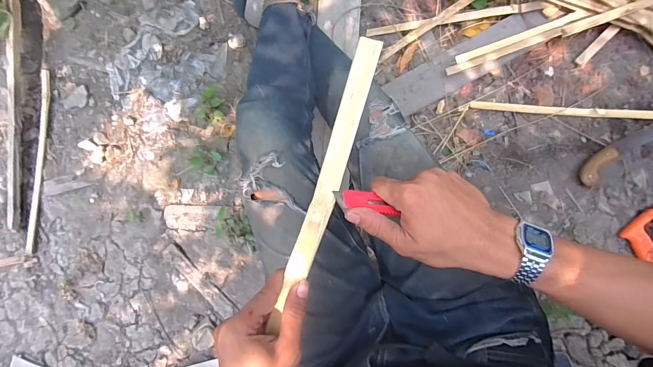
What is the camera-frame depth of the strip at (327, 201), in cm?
33.8
